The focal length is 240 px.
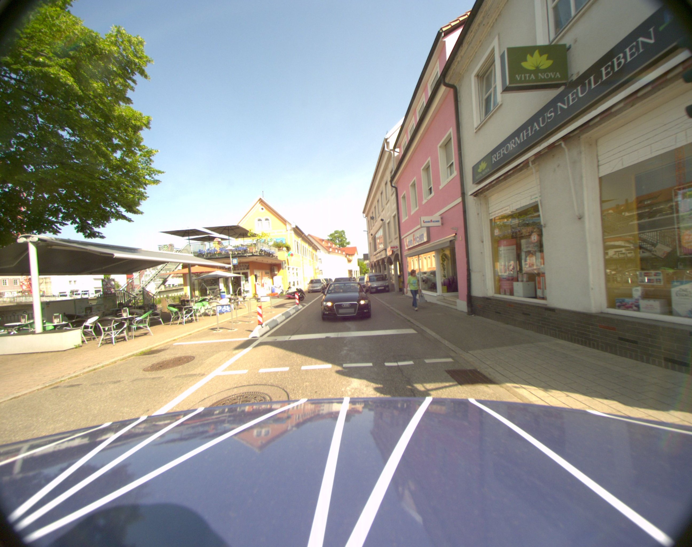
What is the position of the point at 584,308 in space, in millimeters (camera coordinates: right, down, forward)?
(3972, 536, 4080)

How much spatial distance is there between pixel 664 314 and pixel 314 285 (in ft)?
84.4

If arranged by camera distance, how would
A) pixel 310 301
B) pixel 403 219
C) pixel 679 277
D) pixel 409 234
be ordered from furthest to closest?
pixel 310 301 > pixel 403 219 > pixel 409 234 > pixel 679 277

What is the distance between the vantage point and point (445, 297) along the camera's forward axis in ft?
34.7

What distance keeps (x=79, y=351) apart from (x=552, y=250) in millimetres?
12538

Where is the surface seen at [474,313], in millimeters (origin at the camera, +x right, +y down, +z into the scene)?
(3896, 1158, 7476)

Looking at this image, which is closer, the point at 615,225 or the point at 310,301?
the point at 615,225

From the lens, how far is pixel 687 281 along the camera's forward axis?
3.40 meters

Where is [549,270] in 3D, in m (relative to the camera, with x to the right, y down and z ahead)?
(3.91, -0.10, 4.70)

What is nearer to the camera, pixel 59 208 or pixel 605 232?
pixel 605 232

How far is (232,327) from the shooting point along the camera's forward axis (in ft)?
30.7

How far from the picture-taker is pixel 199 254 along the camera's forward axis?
23.6 m

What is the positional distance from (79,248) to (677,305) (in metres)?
14.0

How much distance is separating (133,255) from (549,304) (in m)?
13.3

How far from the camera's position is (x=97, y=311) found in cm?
1205

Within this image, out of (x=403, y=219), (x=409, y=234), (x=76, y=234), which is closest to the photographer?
(x=76, y=234)

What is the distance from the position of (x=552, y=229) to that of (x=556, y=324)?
5.80ft

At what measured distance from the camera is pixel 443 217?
950cm

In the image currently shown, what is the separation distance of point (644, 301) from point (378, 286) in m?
16.2

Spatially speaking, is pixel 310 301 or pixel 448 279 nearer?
pixel 448 279

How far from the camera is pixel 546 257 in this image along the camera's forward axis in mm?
4754

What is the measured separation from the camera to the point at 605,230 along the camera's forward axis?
3.86 metres

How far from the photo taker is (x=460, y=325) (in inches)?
324
